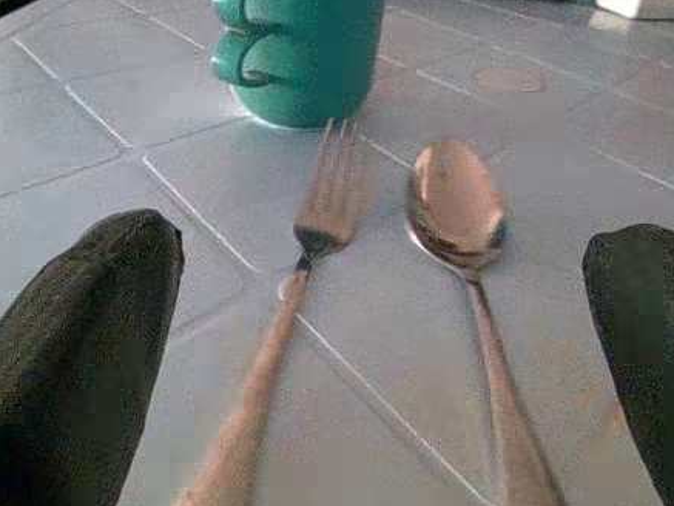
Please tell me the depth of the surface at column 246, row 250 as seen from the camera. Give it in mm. The depth is 228 mm.
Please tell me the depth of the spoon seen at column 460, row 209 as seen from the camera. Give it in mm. The depth is 243 mm.
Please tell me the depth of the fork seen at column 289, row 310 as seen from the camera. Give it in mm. The depth is 204 mm.
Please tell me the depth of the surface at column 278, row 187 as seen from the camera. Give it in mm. The depth is 268 mm.
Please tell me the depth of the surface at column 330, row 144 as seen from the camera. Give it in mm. The depth is 307 mm.
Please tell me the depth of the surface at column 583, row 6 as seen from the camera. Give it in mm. The depth is 637 mm.
